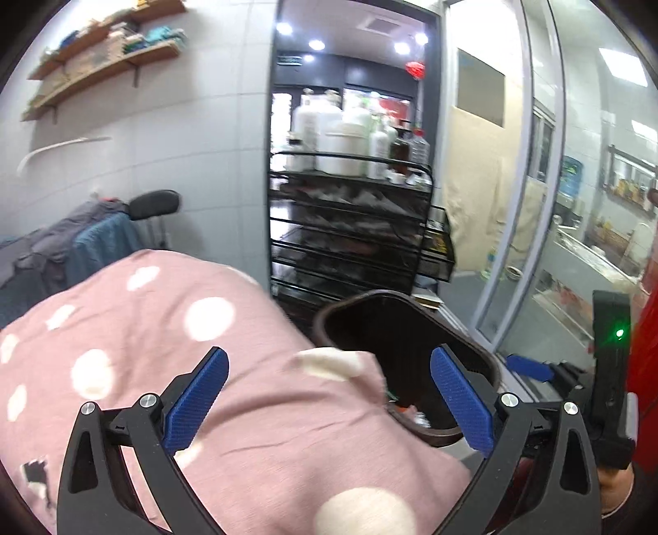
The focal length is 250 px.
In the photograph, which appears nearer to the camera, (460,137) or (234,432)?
(234,432)

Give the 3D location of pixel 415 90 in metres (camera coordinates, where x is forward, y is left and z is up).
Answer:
(3.671, -1.625, 3.546)

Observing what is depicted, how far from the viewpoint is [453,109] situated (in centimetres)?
118.9

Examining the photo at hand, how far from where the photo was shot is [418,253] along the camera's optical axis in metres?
0.632

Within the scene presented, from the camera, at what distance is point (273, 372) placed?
208 mm

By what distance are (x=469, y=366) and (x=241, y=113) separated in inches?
52.03

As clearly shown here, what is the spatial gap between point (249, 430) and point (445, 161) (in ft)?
5.412

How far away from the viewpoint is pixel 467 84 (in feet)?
3.652

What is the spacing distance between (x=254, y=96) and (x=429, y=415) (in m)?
1.409

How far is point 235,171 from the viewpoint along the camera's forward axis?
1.135 m

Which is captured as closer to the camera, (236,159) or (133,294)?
(133,294)

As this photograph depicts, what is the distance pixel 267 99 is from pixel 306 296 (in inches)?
38.07

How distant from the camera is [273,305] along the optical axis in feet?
1.210

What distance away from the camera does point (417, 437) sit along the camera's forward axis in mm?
230

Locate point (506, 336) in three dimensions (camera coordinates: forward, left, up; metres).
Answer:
(1.005, -0.876, -0.296)

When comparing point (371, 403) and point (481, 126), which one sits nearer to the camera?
point (371, 403)

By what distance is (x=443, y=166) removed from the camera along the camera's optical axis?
1358 mm

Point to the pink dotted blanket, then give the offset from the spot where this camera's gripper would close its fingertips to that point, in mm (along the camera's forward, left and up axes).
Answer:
(136, 329), offset (127, 257, -36)
